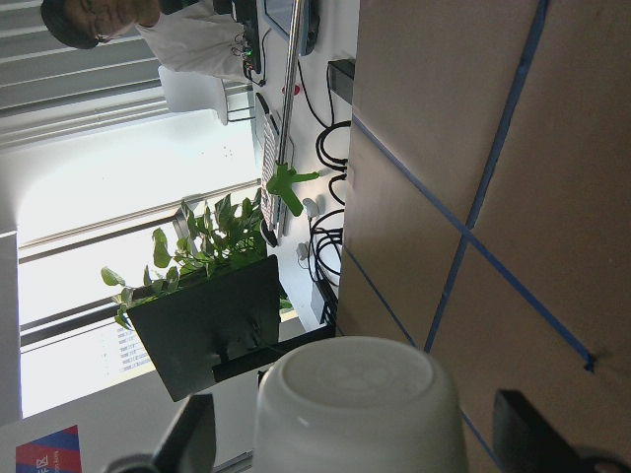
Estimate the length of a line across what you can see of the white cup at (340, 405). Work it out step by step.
Real span ≈ 5.9 cm
Edge pixels: (257, 405), (457, 405)
Apparent span = 457 - 257 = 200 px
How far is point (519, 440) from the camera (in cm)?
12.7
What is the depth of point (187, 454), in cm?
11.5
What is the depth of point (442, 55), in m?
0.41
